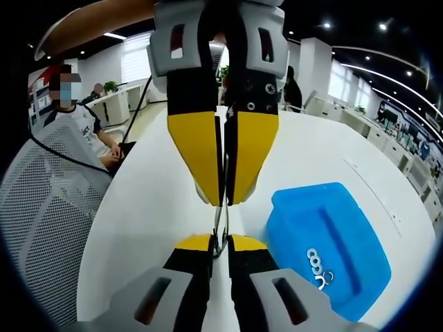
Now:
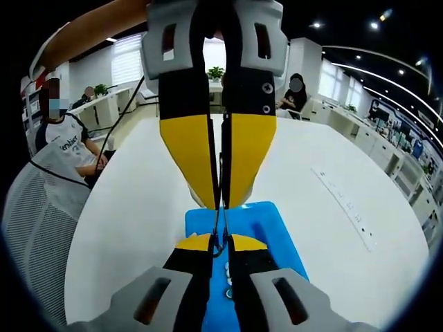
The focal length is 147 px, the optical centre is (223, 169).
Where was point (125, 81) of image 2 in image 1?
[136, 78]
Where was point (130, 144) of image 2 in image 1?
[157, 130]
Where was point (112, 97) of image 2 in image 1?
[122, 94]
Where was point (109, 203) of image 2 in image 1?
[141, 192]
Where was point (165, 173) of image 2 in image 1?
hidden
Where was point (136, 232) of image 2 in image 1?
[187, 227]
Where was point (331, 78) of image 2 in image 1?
[340, 79]
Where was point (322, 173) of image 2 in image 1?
[355, 166]
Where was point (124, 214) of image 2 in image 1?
[166, 205]
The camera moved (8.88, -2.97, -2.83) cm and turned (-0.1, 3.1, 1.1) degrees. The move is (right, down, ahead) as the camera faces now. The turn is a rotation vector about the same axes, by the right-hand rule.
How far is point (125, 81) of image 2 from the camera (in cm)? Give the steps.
Same point in image 1: (136, 78)
Lens distortion: too large to triangulate
Depth by eye ≈ 312.4 cm
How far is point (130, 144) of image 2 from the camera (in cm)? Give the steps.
Same point in image 1: (157, 130)
Lens distortion: too large to triangulate
Depth by eye ≈ 40.9 cm
